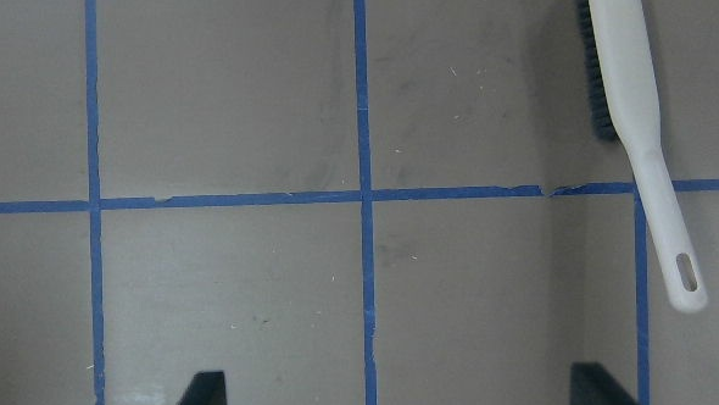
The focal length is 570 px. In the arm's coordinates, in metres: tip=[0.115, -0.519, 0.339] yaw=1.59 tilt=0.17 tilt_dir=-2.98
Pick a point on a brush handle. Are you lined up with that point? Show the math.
Brush handle: pixel (675, 254)
Going straight down, the gripper lands at: (380, 267)
Offset right in the picture ~ 0.213 m
Offset up in the picture ~ 0.012 m
Picture right, in the arm's axes = (cos(yaw), sin(yaw)) = (cos(1.59), sin(1.59)) = (-0.019, 1.000)
Picture up, in the arm's axes = (-sin(yaw), cos(yaw)) = (-1.000, -0.019)
Move = offset right * picture right + offset up * picture up = 0.213 * (-0.019, 1.000) + 0.012 * (-1.000, -0.019) = (-0.016, 0.213) m
Target = tip + move = (0.115, -0.519) + (-0.016, 0.213) = (0.099, -0.306) m
Length of the move = sqrt((-0.016)**2 + 0.213**2) = 0.214 m
Lined up (within 0.02 m)? 0.214 >= 0.02, so no
